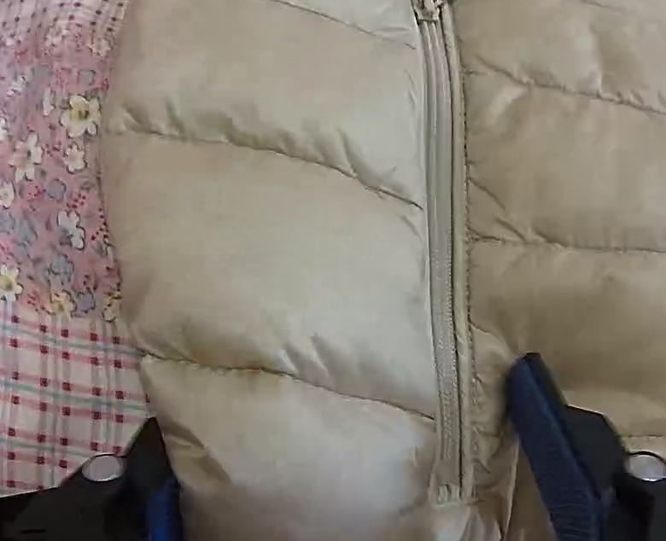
From the camera, how far is the point at (553, 409)? Roughly is fine. Answer in a sentence. -> The image puts the point at (553, 409) at a depth of 9 centimetres.
Between the point at (552, 500) and the point at (407, 149), which is further from where the shot was taken? Answer in a sentence. -> Between the point at (552, 500) and the point at (407, 149), the one that lies farther from the camera is the point at (407, 149).
How far away from the viewer does the point at (416, 190) sit? Roughly is fine. Tell me briefly. -> The depth of the point at (416, 190) is 12 centimetres.
Say which is nearer to the lens: the point at (317, 220) or the point at (634, 507). Answer in a sentence. -> Of the point at (317, 220) and the point at (634, 507), the lower depth value goes to the point at (634, 507).
What distance separates the point at (395, 259) from the camera? Roughly is fine. Answer in a sentence. -> In camera coordinates, the point at (395, 259) has a depth of 11 centimetres.
Estimate the true distance between the point at (416, 190) and the point at (395, 259). Roughly is fine. Answer in a sentence. -> Going straight from the point at (416, 190) to the point at (395, 259) covers 2 centimetres.
